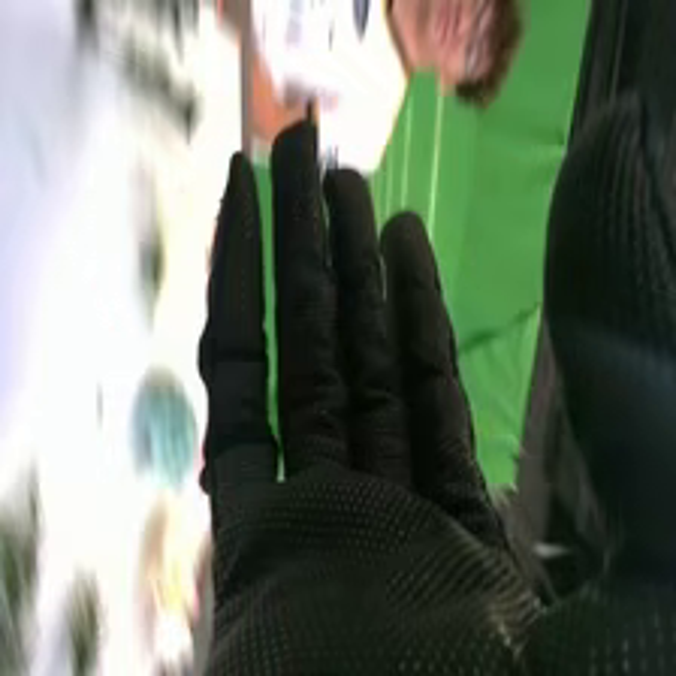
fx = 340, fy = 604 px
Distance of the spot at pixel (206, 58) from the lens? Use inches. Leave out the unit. 12.8
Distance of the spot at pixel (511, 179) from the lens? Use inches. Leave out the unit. 63.8
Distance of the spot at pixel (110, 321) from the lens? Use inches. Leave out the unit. 8.0
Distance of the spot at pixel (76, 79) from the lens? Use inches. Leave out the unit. 6.7
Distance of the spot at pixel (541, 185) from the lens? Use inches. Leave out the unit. 63.9
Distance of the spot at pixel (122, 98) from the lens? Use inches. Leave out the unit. 8.1
